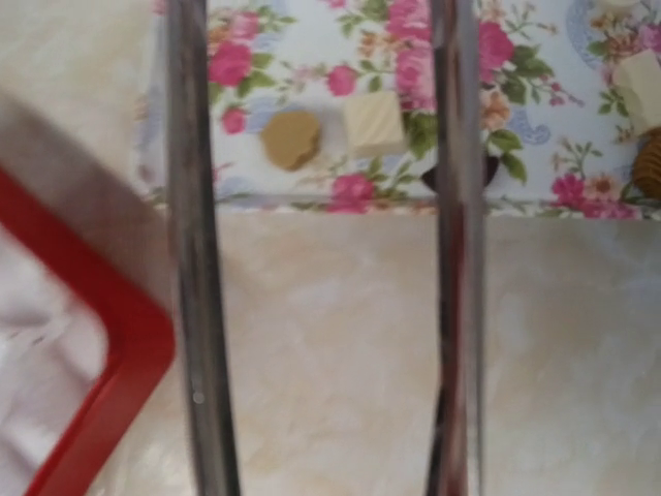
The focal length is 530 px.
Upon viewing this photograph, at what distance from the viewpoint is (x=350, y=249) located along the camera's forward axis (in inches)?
9.18

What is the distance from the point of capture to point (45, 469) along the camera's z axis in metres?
0.178

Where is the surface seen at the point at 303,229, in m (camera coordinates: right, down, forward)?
(-0.010, -0.008, 0.237)

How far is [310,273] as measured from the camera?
0.234 meters

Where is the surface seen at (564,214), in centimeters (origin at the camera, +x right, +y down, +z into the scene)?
(9.9, -1.4, 20.7)

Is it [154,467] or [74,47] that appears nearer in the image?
[154,467]

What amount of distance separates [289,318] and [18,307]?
0.131 metres

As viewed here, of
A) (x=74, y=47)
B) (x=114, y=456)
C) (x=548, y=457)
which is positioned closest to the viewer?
(x=548, y=457)

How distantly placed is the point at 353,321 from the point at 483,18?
15.6cm

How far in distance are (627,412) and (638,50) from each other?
0.559 feet

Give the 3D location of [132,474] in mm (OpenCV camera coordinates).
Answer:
(-92, 108, 232)

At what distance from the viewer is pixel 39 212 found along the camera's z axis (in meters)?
0.239

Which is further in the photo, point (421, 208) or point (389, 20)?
point (389, 20)

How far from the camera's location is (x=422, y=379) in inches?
8.74

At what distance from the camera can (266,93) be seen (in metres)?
0.244

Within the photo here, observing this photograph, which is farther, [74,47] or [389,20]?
[74,47]

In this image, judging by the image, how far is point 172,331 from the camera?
0.235 meters

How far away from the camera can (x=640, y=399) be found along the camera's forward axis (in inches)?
8.22

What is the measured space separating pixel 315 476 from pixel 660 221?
0.636 ft

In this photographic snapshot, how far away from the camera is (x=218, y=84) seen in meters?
0.248

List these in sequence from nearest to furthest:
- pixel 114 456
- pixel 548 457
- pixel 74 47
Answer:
pixel 548 457
pixel 114 456
pixel 74 47

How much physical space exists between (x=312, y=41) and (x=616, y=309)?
0.615 feet

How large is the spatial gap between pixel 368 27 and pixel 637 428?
0.223 metres
